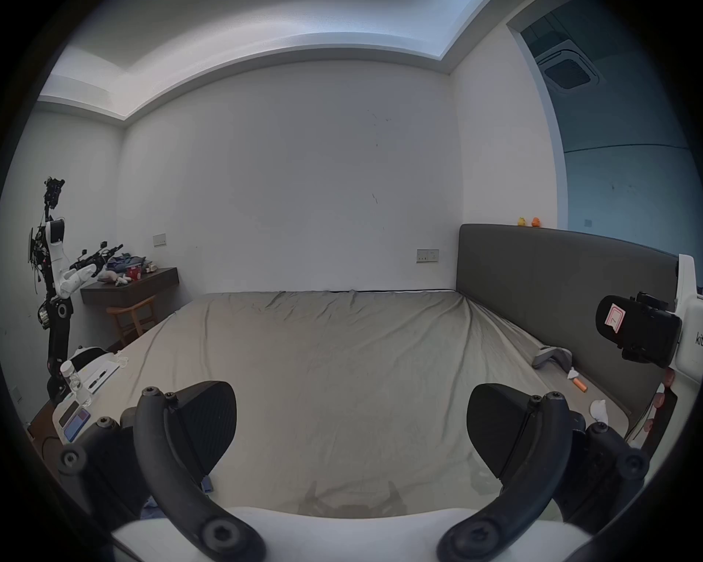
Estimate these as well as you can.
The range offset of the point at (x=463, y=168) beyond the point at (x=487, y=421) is 120.4 centimeters.
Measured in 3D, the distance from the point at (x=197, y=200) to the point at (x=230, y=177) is 32.9 centimeters.
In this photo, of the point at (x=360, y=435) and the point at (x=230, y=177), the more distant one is the point at (x=230, y=177).
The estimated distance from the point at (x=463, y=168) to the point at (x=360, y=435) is 168.7 centimeters.
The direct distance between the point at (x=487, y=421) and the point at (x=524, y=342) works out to 97.6 centimeters.
